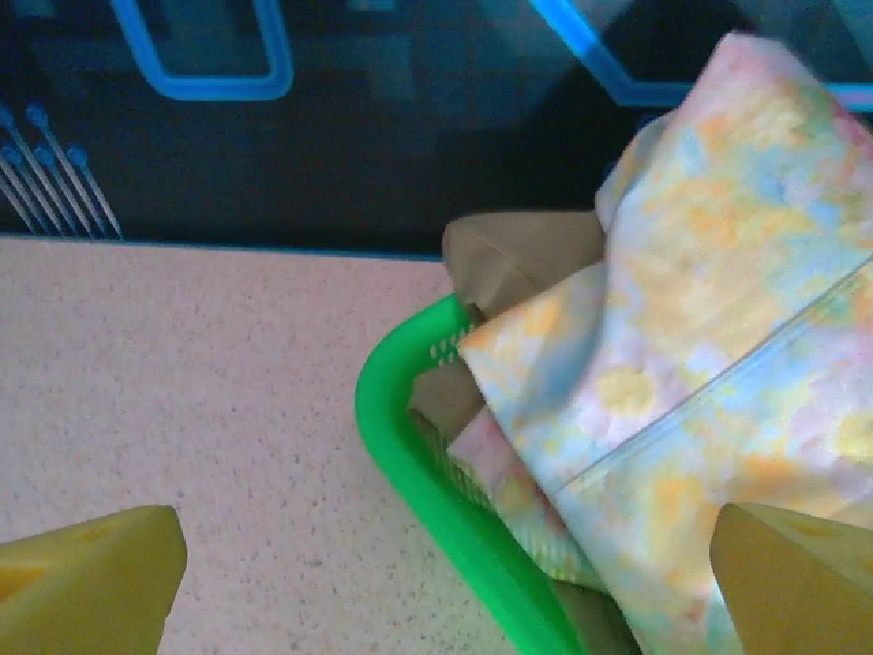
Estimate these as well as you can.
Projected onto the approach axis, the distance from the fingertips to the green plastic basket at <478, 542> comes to 10cm.
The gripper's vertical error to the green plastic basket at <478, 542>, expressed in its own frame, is 11cm down.
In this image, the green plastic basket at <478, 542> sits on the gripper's right.
